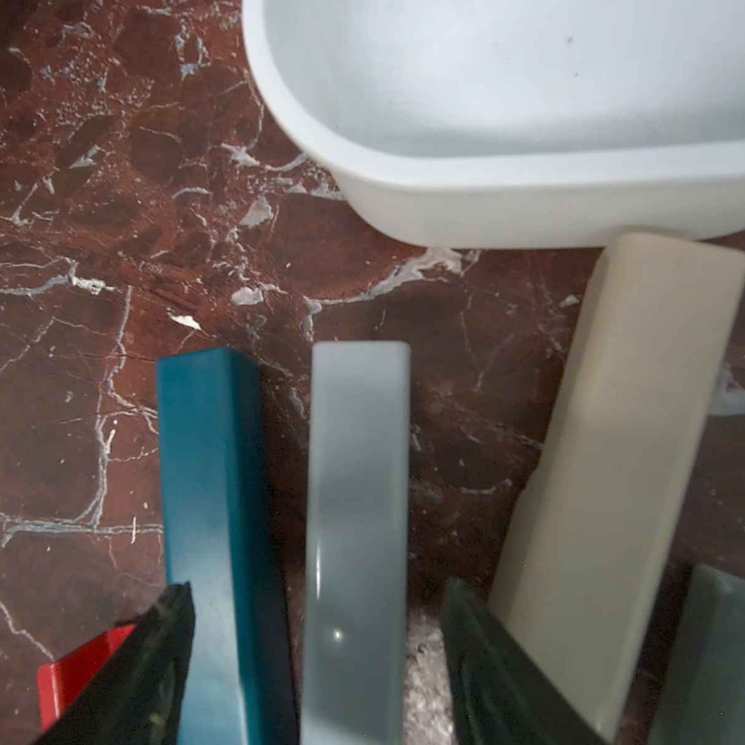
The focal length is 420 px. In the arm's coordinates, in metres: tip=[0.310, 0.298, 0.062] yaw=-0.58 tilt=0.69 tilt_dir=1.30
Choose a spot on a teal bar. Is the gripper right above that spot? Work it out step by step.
Teal bar: at (212, 483)
Where the gripper would land: (331, 587)
Gap right in the picture ≈ -0.036 m
Gap up in the picture ≈ 0.024 m
Picture right, in the arm's axes = (cos(yaw), sin(yaw)) = (cos(-0.58), sin(-0.58)) = (0.836, -0.548)
Picture up, in the arm's axes = (-sin(yaw), cos(yaw)) = (0.548, 0.836)
Move = gap right × picture right + gap up × picture up = -0.036 × (0.836, -0.548) + 0.024 × (0.548, 0.836) = (-0.017, 0.040) m
Goal = tip + move = (0.310, 0.298) + (-0.017, 0.040) = (0.293, 0.338) m
Length of the move = √((-0.017)² + 0.040²) = 0.043 m
Lined up (within 0.02 m)? 0.043 ≥ 0.02, so no
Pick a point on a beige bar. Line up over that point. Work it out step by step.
Beige bar: at (632, 452)
Where the gripper would land: (331, 587)
Gap right in the picture ≈ 0.071 m
Gap up in the picture ≈ 0.034 m
Picture right, in the arm's axes = (cos(yaw), sin(yaw)) = (cos(-0.58), sin(-0.58)) = (0.836, -0.548)
Picture up, in the arm's axes = (-sin(yaw), cos(yaw)) = (0.548, 0.836)
Move = gap right × picture right + gap up × picture up = 0.071 × (0.836, -0.548) + 0.034 × (0.548, 0.836) = (0.078, -0.010) m
Goal = tip + move = (0.310, 0.298) + (0.078, -0.010) = (0.388, 0.288) m
Length of the move = √(0.078² + (-0.010)²) = 0.079 m
Lined up already (within 0.02 m)? 0.079 ≥ 0.02, so no
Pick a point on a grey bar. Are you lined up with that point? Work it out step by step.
Grey bar: at (357, 503)
Where the gripper would land: (331, 587)
Gap right in the picture ≈ 0.007 m
Gap up in the picture ≈ 0.020 m
Picture right, in the arm's axes = (cos(yaw), sin(yaw)) = (cos(-0.58), sin(-0.58)) = (0.836, -0.548)
Picture up, in the arm's axes = (-sin(yaw), cos(yaw)) = (0.548, 0.836)
Move = gap right × picture right + gap up × picture up = 0.007 × (0.836, -0.548) + 0.020 × (0.548, 0.836) = (0.017, 0.013) m
Goal = tip + move = (0.310, 0.298) + (0.017, 0.013) = (0.327, 0.311) m
Length of the move = √(0.017² + 0.013²) = 0.021 m
Lined up (within 0.02 m)? 0.021 ≥ 0.02, so no
